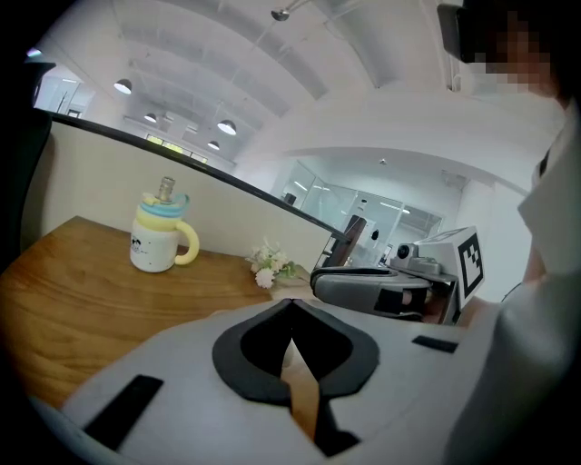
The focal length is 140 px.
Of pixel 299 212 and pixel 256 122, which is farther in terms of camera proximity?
pixel 256 122

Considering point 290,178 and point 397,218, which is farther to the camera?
point 290,178

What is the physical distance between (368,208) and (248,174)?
370.6 cm

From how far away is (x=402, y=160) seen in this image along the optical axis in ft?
4.200

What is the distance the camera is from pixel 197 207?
406 mm

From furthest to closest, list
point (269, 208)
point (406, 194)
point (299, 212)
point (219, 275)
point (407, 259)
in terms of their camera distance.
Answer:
1. point (406, 194)
2. point (299, 212)
3. point (269, 208)
4. point (219, 275)
5. point (407, 259)

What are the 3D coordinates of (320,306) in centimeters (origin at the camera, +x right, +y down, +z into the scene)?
(2.2, 5.6, 9.3)

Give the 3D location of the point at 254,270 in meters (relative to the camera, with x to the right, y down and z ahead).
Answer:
(-0.132, 0.139, 0.472)

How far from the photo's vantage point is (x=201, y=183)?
0.393 meters

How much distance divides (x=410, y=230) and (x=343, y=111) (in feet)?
11.348

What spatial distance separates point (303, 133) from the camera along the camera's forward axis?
2.491 meters

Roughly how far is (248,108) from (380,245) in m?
5.215

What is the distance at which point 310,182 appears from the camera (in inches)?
157.63

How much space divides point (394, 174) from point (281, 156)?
275.4cm

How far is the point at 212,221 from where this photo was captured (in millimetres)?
453

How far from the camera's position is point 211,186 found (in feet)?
1.374

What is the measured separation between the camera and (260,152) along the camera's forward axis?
144.38 inches
